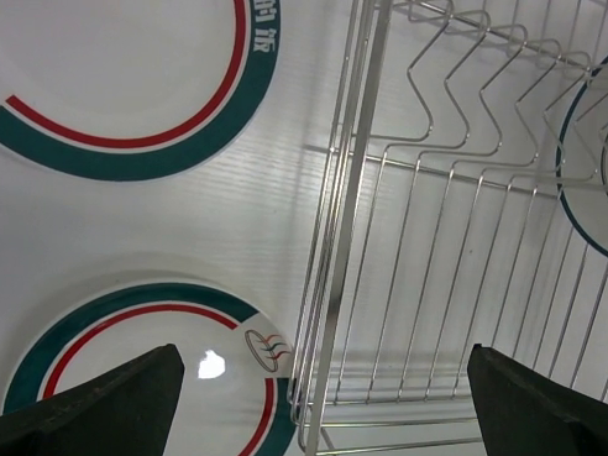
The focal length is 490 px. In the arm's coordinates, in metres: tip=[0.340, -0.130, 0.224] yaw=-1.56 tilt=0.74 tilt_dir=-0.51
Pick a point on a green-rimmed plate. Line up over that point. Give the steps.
Green-rimmed plate: at (209, 418)
Spot straight below the gripper: (204, 254)
Offset right in the picture ≈ -0.005 m
Offset up in the picture ≈ -0.127 m
Picture right, in the arm's axes = (cos(yaw), sin(yaw)) = (cos(-1.56), sin(-1.56)) = (0.011, -1.000)
Picture up, in the arm's axes = (-sin(yaw), cos(yaw)) = (1.000, 0.011)
Move = offset right * picture right + offset up * picture up = -0.005 * (0.011, -1.000) + (-0.127) * (1.000, 0.011) = (-0.127, 0.004) m
Goal = tip + move = (0.340, -0.130) + (-0.127, 0.004) = (0.213, -0.126) m
Distance to move = sqrt((-0.127)^2 + 0.004^2) = 0.127 m
Lined up already (within 0.02 m)? 0.127 >= 0.02, so no
